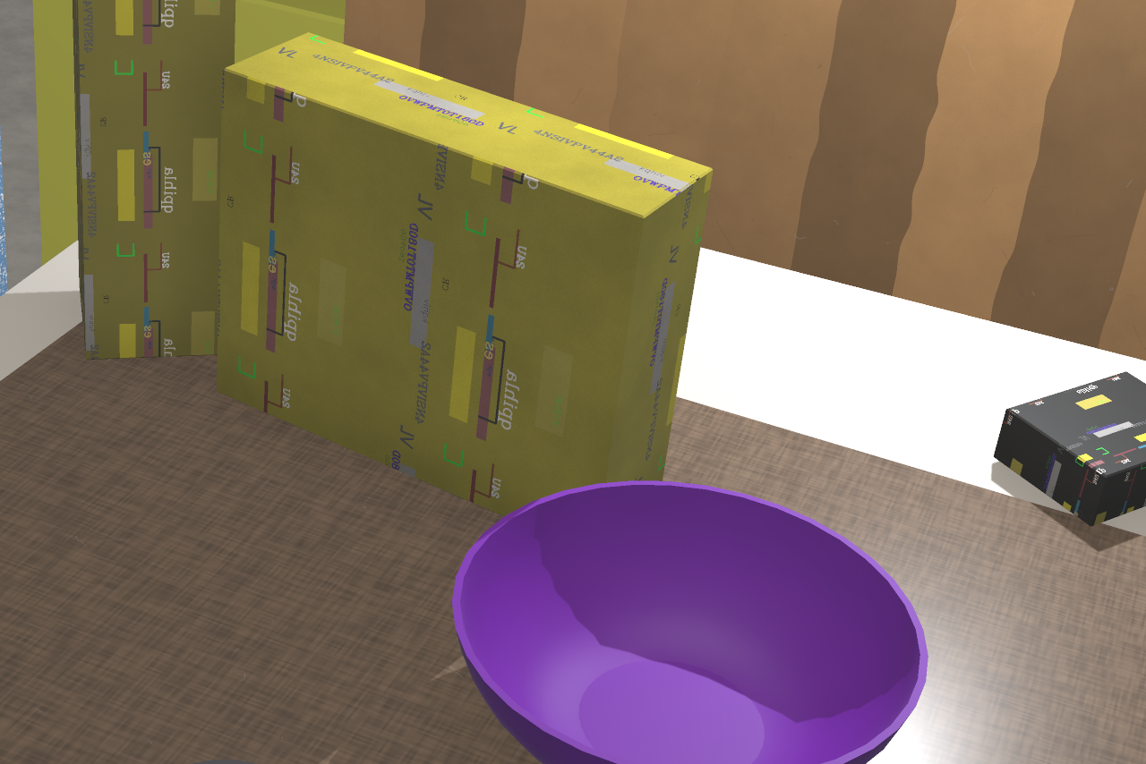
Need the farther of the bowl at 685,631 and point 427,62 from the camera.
Point 427,62.
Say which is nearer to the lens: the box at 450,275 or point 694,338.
The box at 450,275.
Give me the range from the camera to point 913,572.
85.3 cm.
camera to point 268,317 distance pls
87.8 cm.
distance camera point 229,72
83.0 cm.
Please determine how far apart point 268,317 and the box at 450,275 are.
11.0 cm.
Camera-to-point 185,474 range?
85.5 cm.
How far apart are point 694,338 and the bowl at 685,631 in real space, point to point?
26.3 cm.
